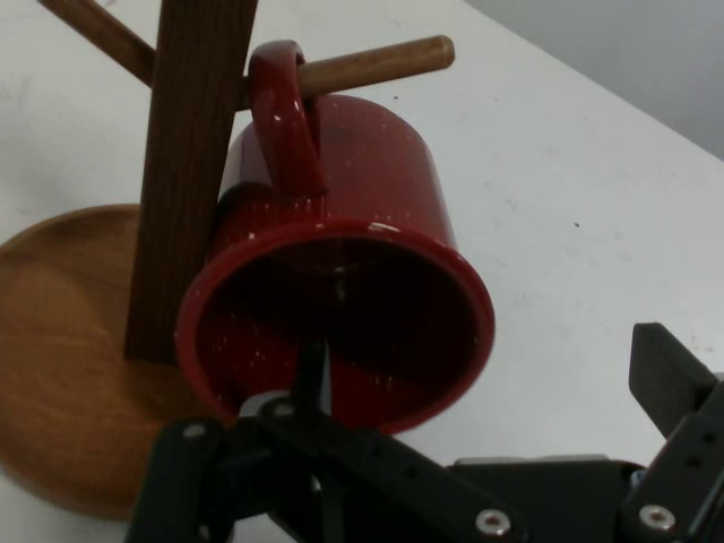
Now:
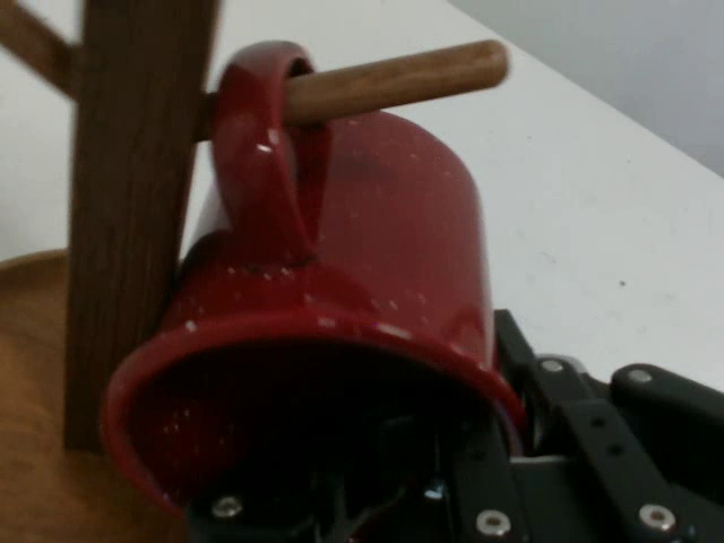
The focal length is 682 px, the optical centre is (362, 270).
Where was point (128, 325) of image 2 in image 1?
[182, 252]
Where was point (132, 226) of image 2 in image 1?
[190, 176]
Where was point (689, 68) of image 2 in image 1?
[645, 31]
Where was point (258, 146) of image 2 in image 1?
[285, 112]
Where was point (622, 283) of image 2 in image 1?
[577, 225]
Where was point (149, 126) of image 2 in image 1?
[205, 102]
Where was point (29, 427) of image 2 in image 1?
[96, 342]
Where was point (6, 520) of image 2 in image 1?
[87, 410]
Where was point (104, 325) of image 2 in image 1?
[164, 253]
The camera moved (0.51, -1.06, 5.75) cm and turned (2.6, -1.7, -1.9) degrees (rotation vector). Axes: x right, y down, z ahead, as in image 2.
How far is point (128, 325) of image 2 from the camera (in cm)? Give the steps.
Same point in image 1: (182, 252)
Lens distortion: small
Corrected for the turn = (182, 252) rotated by (-2.6, 1.7, 1.9) degrees = (204, 277)
Parallax in x = 204 - 128 = 76 px
Pixels from centre = 204 - 362 = -158 px
Depth = (focal length * move right - pixels from centre * move ahead) / parallax = (682 * 0.51 - (-158) * 5.75) / 76 = (347.82 - (-908.5)) / 76 = 1256.32 / 76 = 16.5 cm
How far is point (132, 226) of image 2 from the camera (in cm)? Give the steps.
Same point in image 1: (190, 176)
Lens distortion: small
Corrected for the turn = (190, 176) rotated by (-2.6, 1.7, 1.9) degrees = (215, 203)
Parallax in x = 215 - 132 = 83 px
Pixels from centre = 215 - 362 = -147 px
Depth = (focal length * move right - pixels from centre * move ahead) / parallax = (682 * 0.51 - (-147) * 5.75) / 83 = (347.82 - (-845.25)) / 83 = 1193.07 / 83 = 14.4 cm
